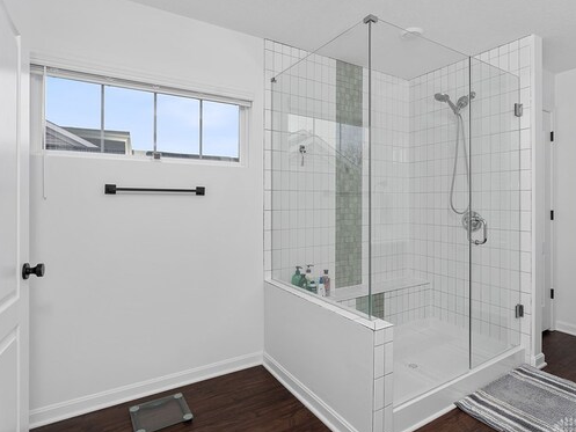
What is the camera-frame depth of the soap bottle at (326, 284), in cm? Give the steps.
Opposite edges: (324, 269), (328, 296)
Actual size across the line of sight: about 17.9 cm
Size in pixels = sqrt((328 - 324)^2 + (296 - 269)^2) = 27 px
Focal length: about 350 px
Distance from the camera = focal length * actual size / size in pixels = 350 * 17.9 / 27 = 232.0 cm
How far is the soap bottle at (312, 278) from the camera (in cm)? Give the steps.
Opposite edges: (310, 263), (311, 292)
Actual size across the line of sight: about 19.0 cm
Size in pixels = sqrt((311 - 310)^2 + (292 - 263)^2) = 29 px
Distance from the camera = focal length * actual size / size in pixels = 350 * 19.0 / 29 = 229.3 cm
